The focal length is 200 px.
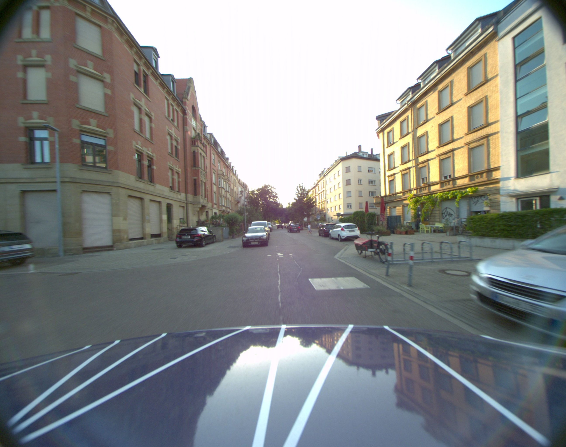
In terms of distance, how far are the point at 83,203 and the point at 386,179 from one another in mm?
32675

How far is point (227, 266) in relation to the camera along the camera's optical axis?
7983mm

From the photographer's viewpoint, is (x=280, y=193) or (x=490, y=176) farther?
(x=280, y=193)

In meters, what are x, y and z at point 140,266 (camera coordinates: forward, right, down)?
(9.09, -6.58, 1.88)

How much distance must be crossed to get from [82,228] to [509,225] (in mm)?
22059

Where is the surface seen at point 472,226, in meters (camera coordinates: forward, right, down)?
(10.30, 9.76, 0.03)

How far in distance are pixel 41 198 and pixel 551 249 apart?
66.5ft

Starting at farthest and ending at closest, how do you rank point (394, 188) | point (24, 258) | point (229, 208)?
point (229, 208)
point (394, 188)
point (24, 258)

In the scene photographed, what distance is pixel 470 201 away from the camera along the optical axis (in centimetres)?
1711

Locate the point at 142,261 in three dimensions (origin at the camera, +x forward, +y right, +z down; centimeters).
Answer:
(998, -713, 181)

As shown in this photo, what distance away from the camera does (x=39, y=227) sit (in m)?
11.5

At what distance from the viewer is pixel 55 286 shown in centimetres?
615

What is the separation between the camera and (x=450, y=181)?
61.5 ft

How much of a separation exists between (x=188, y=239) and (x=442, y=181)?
23335 mm

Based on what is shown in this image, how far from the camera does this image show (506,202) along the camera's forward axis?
14213mm

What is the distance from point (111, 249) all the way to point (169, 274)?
9250 mm

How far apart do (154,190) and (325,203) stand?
2053 inches

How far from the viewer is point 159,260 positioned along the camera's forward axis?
1015 centimetres

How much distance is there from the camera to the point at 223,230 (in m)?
18.4

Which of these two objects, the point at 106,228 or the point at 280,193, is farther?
the point at 280,193

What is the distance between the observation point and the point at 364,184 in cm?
4655

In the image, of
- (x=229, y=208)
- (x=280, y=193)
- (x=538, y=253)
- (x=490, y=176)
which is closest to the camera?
(x=538, y=253)

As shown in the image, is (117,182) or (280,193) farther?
(280,193)
